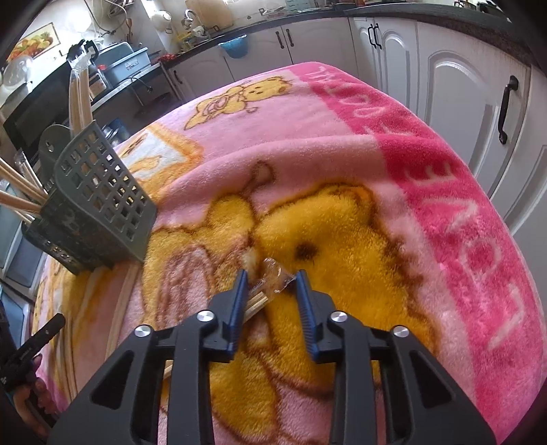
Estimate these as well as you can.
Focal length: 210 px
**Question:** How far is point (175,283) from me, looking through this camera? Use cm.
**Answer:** approximately 14.3 cm

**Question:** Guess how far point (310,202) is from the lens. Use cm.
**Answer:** approximately 14.8 cm

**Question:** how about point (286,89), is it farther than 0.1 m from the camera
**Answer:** yes

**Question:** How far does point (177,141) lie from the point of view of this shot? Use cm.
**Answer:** approximately 30.0 cm

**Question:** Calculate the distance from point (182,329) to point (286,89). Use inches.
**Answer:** approximately 13.8 in

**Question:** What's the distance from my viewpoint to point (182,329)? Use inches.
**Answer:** approximately 2.7 in

